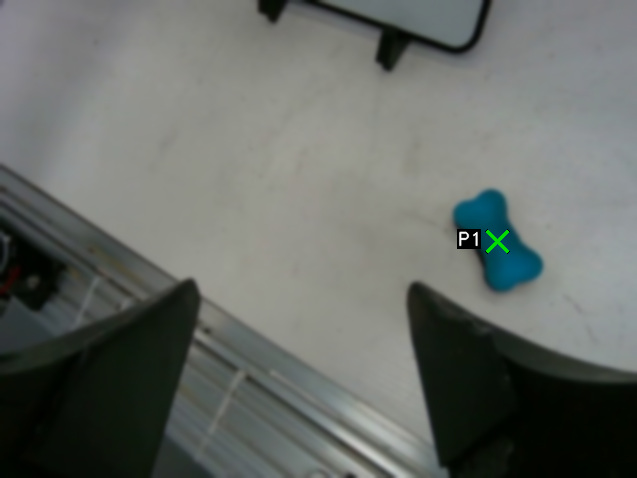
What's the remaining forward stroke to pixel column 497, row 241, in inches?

3.8in

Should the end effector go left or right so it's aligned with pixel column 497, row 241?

Right

